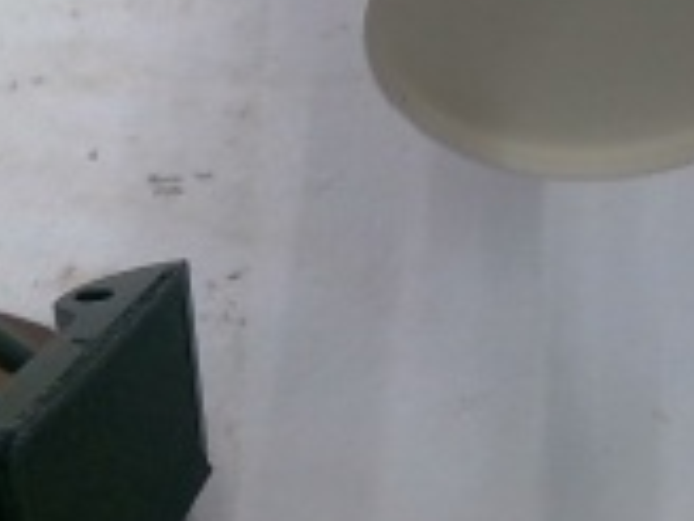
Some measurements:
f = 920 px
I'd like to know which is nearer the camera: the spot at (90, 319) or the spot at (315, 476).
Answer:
the spot at (90, 319)
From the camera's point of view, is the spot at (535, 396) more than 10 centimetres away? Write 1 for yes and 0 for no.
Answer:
1
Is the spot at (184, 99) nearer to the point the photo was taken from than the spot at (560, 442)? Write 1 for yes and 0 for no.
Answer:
0
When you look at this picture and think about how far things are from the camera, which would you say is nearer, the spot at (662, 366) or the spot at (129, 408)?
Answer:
the spot at (129, 408)
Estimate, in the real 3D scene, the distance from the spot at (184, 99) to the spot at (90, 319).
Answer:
15.5 centimetres
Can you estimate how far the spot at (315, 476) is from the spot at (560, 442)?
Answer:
5.5 centimetres
